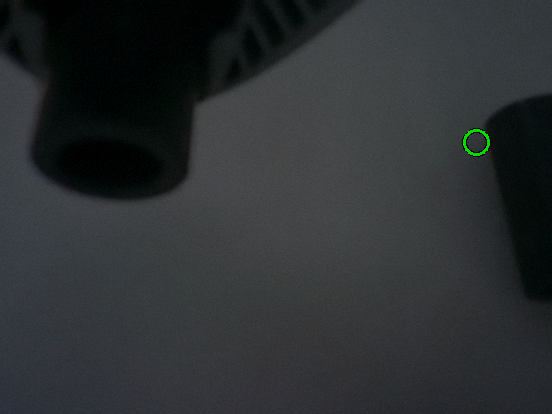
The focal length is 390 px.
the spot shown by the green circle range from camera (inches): 6.2
